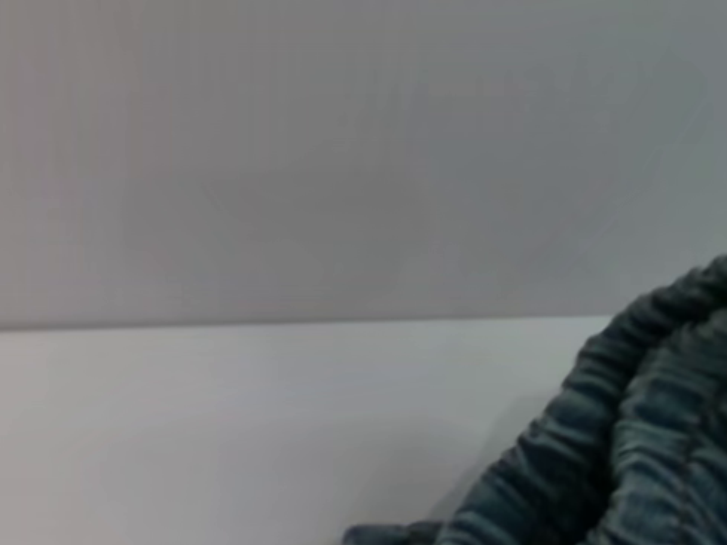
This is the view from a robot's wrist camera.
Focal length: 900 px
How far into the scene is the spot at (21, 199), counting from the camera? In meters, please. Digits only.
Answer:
0.309
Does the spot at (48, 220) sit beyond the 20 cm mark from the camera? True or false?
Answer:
True
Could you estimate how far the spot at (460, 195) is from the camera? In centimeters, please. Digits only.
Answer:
33.6
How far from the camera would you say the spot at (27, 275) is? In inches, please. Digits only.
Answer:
13.0
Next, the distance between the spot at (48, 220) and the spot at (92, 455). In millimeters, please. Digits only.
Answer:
85
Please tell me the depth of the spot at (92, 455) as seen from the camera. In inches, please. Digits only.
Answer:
11.3
